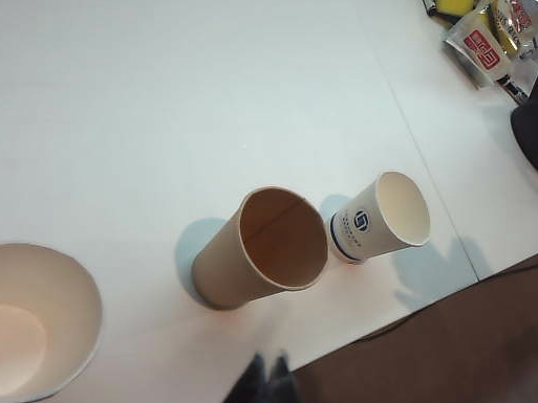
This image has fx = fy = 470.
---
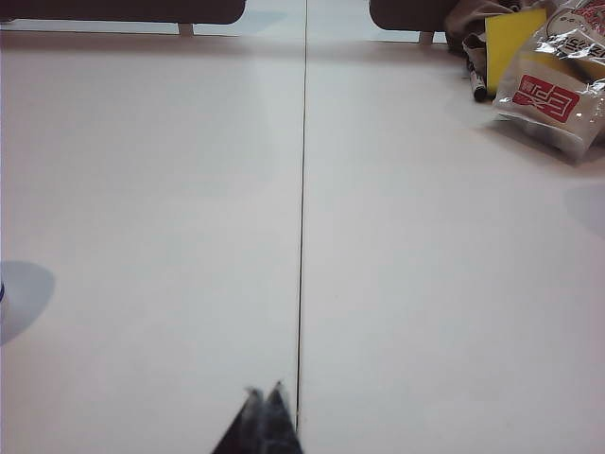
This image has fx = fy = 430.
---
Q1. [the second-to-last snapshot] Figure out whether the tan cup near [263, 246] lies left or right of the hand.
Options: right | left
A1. left

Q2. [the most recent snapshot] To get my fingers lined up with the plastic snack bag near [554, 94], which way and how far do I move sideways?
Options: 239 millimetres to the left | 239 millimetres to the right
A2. 239 millimetres to the right

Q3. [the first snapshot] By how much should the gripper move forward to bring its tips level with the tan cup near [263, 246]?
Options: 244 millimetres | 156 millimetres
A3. 244 millimetres

